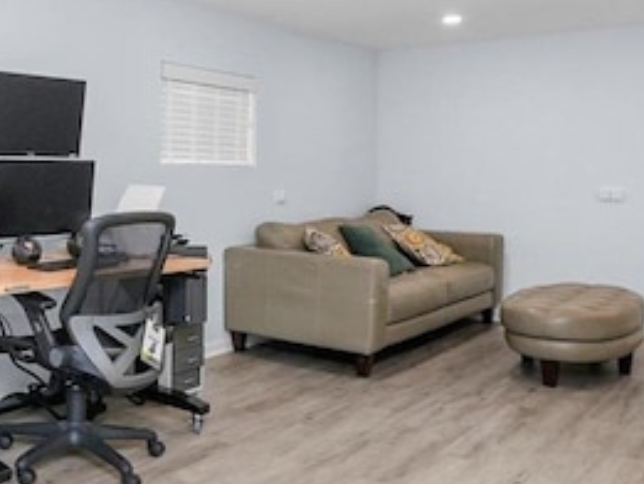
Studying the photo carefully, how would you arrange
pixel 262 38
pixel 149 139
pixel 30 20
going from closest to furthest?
pixel 30 20 < pixel 149 139 < pixel 262 38

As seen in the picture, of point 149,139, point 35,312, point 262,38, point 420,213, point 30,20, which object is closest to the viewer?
point 35,312

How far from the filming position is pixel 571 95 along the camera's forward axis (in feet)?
20.9

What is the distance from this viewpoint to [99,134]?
463cm

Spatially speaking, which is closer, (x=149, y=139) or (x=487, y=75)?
(x=149, y=139)

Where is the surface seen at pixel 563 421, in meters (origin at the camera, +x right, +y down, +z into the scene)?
(1.24, 0.91, 4.26)

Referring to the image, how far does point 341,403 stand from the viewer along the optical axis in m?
4.54

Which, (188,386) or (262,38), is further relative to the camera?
(262,38)

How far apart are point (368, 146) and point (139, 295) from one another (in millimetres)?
4148

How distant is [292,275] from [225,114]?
4.23ft

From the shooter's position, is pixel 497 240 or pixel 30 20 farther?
pixel 497 240

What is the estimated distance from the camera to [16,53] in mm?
4115

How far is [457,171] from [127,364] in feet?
14.0

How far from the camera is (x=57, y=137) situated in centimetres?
401

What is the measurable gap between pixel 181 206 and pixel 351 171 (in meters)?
2.20

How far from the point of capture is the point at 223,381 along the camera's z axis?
195 inches

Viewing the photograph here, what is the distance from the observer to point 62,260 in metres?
3.76

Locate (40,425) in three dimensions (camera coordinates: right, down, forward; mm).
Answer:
(-1228, 788, 3537)

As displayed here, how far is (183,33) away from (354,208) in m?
2.50

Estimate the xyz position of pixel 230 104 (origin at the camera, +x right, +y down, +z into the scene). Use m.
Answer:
(-0.66, -1.00, 5.69)

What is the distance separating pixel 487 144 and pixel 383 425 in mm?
3338

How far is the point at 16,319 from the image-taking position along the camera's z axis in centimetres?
432

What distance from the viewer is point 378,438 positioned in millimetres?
3979
